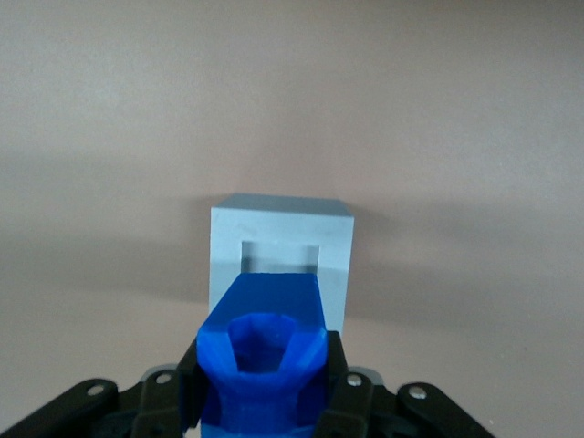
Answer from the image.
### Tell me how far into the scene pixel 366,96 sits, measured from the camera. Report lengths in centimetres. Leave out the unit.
28.5

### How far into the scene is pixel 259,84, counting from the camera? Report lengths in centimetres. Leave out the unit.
28.2

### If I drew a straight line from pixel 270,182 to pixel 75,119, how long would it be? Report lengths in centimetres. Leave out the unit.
16.7

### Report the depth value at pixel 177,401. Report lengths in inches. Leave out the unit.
3.8

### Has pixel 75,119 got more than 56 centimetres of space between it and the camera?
no

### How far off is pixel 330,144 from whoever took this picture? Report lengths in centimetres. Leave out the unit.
29.2

